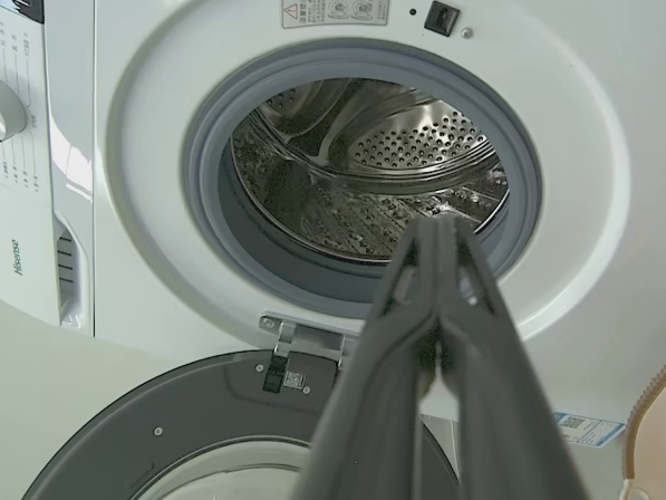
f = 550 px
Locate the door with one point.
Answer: (166,489)
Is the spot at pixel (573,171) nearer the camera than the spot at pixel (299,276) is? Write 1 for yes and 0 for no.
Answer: 1
